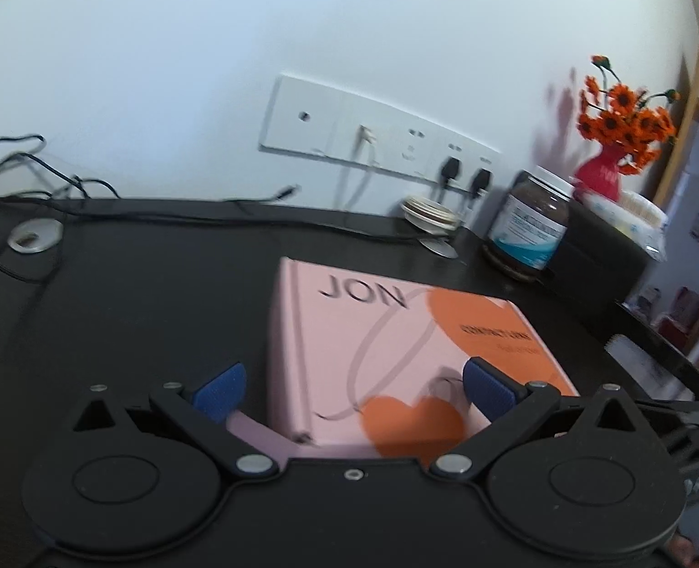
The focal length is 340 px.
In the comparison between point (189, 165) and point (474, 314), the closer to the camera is point (474, 314).
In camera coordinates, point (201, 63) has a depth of 28 cm.
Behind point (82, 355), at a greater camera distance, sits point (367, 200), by 33 cm.
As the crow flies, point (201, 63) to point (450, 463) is 39 cm.
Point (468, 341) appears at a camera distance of 17 cm.
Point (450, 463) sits 6 cm from the camera.
